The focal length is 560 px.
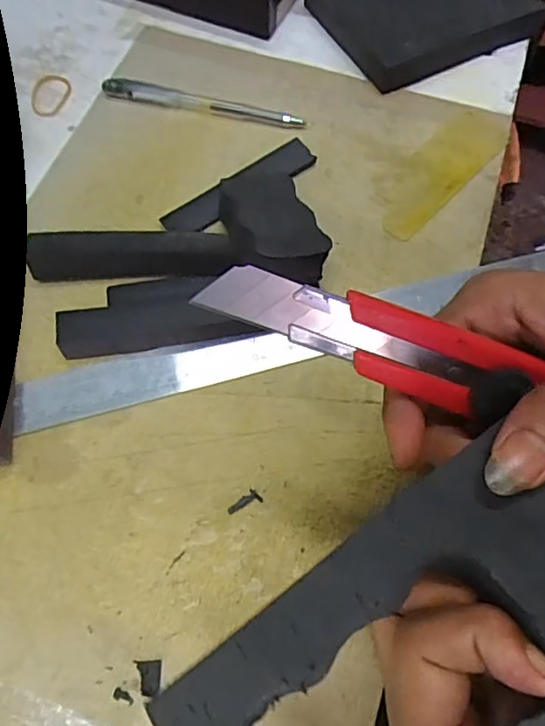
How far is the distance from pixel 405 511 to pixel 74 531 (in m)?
0.18

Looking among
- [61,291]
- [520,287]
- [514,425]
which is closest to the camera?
[514,425]

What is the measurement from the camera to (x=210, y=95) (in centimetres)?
39.7

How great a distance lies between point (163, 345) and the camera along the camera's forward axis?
314mm

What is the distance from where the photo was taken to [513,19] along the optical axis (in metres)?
0.41

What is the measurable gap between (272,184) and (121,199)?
101 millimetres

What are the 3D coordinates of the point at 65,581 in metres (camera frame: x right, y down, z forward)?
(-0.097, 0.102, 0.262)

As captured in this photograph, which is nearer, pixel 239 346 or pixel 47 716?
pixel 47 716

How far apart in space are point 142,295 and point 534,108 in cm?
93.1

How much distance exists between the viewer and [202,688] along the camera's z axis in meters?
0.15

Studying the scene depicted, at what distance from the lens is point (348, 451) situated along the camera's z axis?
0.29 metres

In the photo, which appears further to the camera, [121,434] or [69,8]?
[69,8]

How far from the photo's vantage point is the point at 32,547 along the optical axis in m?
0.27

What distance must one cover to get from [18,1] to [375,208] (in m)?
0.35

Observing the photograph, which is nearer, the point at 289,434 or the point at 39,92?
the point at 289,434

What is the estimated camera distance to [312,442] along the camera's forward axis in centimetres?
29.0

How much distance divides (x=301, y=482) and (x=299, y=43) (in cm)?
34.8

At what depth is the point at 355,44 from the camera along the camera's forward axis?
42.0cm

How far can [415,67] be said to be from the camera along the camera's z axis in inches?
15.82

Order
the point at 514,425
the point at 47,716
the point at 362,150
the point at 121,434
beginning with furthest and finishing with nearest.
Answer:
the point at 362,150
the point at 121,434
the point at 47,716
the point at 514,425

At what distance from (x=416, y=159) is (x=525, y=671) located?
1.047 ft

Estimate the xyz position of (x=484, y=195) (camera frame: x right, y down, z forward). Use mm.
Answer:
(137, -109, 363)

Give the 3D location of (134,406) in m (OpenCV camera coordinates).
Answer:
(-0.073, 0.023, 0.298)
